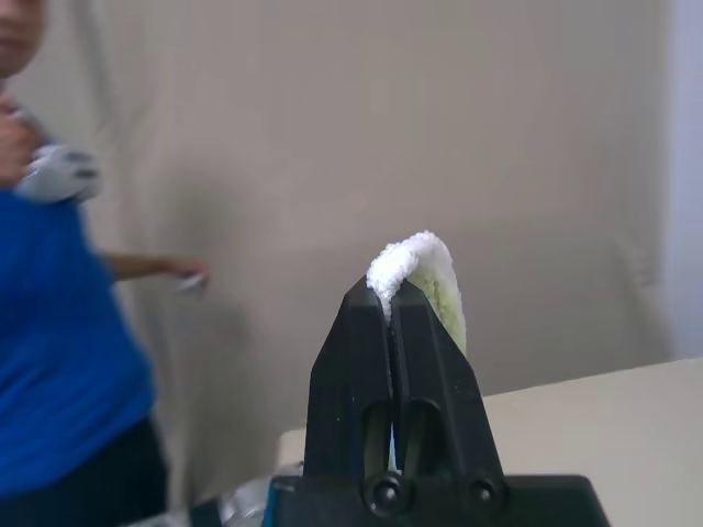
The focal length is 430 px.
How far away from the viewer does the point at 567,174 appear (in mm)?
979

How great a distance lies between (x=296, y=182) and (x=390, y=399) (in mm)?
975

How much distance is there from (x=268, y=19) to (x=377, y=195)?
1.495ft

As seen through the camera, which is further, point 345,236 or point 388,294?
point 345,236

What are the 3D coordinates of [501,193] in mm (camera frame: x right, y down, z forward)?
(362, -161, 1002)

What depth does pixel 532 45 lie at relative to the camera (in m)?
0.920

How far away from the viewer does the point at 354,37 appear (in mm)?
942

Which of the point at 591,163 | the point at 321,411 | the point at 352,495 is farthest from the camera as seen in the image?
the point at 591,163

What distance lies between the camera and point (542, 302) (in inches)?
41.25

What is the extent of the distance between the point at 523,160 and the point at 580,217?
19.2 cm

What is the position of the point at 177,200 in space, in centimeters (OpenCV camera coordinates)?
(-41.1, -15.3, 105.3)

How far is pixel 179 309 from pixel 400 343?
1.110 m

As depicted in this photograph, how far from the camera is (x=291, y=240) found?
41.64 inches

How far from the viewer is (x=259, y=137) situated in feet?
3.308

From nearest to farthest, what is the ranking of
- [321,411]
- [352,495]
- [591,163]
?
[352,495] → [321,411] → [591,163]

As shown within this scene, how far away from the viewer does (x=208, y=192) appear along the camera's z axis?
1.045m

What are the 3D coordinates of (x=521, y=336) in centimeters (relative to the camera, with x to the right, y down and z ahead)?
(43.5, 18.2, 106.8)

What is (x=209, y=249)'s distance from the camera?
3.527 feet

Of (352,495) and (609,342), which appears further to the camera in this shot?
(609,342)

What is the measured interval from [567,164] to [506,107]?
0.624ft

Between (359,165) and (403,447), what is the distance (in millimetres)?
960

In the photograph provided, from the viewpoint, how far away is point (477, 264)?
1.040 metres

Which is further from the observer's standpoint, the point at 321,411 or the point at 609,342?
the point at 609,342
